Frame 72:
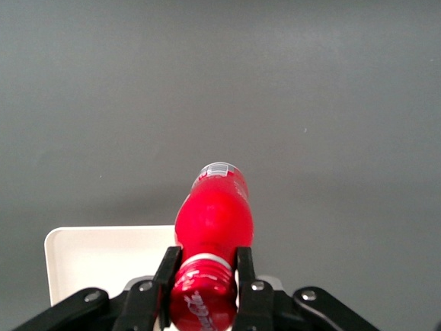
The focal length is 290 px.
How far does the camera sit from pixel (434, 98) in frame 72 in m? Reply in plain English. I'd estimate 0.524 m.
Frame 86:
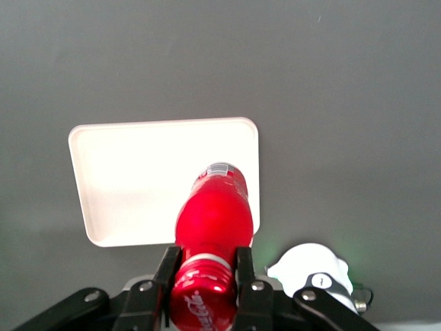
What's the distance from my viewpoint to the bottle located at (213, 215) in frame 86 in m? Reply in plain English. The depth is 0.168 m.
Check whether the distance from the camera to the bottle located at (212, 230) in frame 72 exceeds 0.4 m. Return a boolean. false
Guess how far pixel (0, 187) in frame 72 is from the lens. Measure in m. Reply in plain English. 0.535 m or so.
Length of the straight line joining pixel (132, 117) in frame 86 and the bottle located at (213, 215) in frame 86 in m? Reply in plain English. 0.465 m
